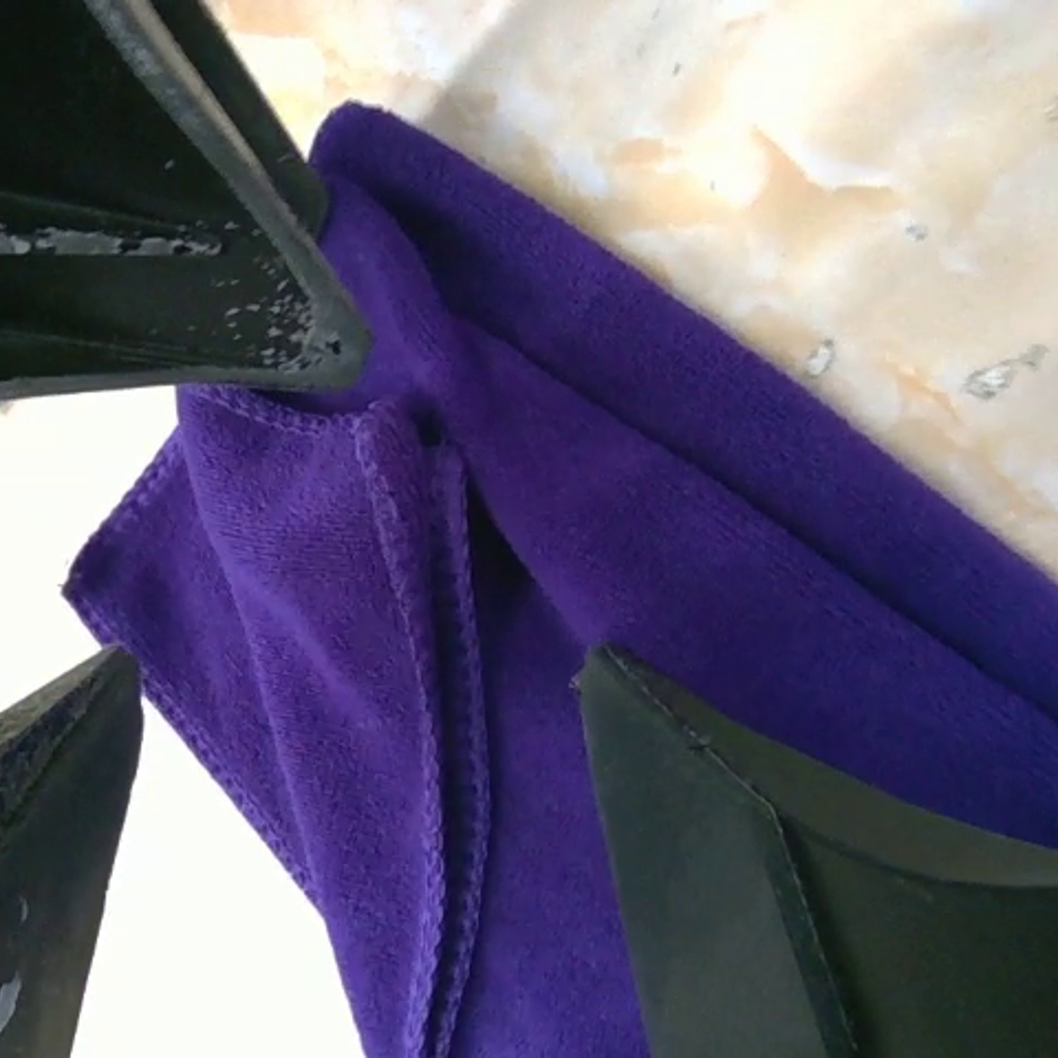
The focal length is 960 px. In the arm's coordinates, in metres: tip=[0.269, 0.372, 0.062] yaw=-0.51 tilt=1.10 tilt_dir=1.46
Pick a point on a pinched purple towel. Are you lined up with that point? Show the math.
Pinched purple towel: pixel (569, 486)
Going straight down, the gripper lands at: (461, 661)
Error right in the image ≈ 0.021 m
Error up in the image ≈ 0.030 m
Image right, in the arm's axes = (cos(yaw), sin(yaw)) = (cos(-0.51), sin(-0.51)) = (0.873, -0.488)
Image up, in the arm's axes = (-sin(yaw), cos(yaw)) = (0.488, 0.873)
Move = error right × image right + error up × image up = 0.021 × (0.873, -0.488) + 0.030 × (0.488, 0.873) = (0.033, 0.016) m
New position = tip + move = (0.269, 0.372) + (0.033, 0.016) = (0.302, 0.388) m
Length of the move = √(0.033² + 0.016²) = 0.037 m
Lined up (within 0.02 m)? 0.037 ≥ 0.02, so no
